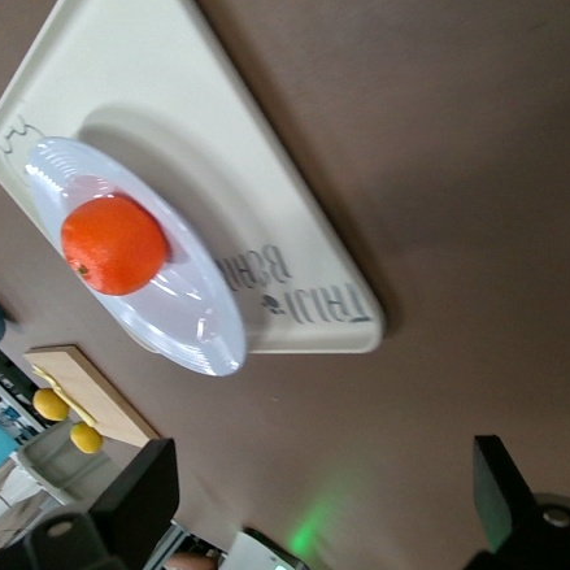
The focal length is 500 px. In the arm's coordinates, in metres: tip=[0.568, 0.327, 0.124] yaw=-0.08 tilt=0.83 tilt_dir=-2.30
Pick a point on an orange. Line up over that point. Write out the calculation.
Orange: at (116, 248)
Going straight down, the gripper lands at: (476, 235)
Offset right in the picture: about -0.236 m
Offset up in the picture: about -0.077 m
Picture right, in the arm's axes = (cos(yaw), sin(yaw)) = (cos(-0.08), sin(-0.08)) = (0.997, -0.080)
Picture up, in the arm's axes = (-sin(yaw), cos(yaw)) = (0.080, 0.997)
Move = offset right * picture right + offset up * picture up = -0.236 * (0.997, -0.080) + (-0.077) * (0.080, 0.997) = (-0.241, -0.058) m
Goal = tip + move = (0.568, 0.327) + (-0.241, -0.058) = (0.327, 0.269) m
Length of the move = sqrt((-0.241)^2 + (-0.058)^2) = 0.248 m
Lined up already (within 0.02 m)? 0.248 >= 0.02, so no
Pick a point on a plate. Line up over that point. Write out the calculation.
Plate: at (182, 316)
Going straight down, the gripper lands at: (476, 235)
Offset right in the picture: about -0.236 m
Offset up in the picture: about -0.179 m
Picture right, in the arm's axes = (cos(yaw), sin(yaw)) = (cos(-0.08), sin(-0.08)) = (0.997, -0.080)
Picture up, in the arm's axes = (-sin(yaw), cos(yaw)) = (0.080, 0.997)
Move = offset right * picture right + offset up * picture up = -0.236 * (0.997, -0.080) + (-0.179) * (0.080, 0.997) = (-0.250, -0.160) m
Goal = tip + move = (0.568, 0.327) + (-0.250, -0.160) = (0.318, 0.167) m
Length of the move = sqrt((-0.250)^2 + (-0.160)^2) = 0.297 m
Lined up already (within 0.02 m)? 0.297 >= 0.02, so no
